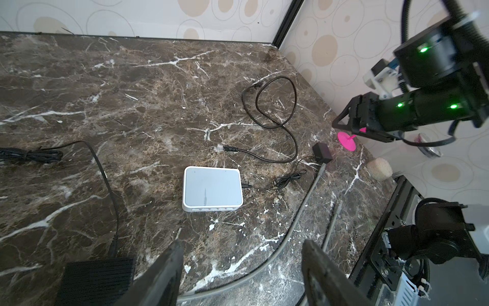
Input: In this image, how far are the gripper's fingertips from the black adapter? Round it.
Output: Around 44 cm, I'd say.
Input: What about the white switch, within 30 cm of the jaw tips? Write 1 for yes and 0 for no.
Output: 1
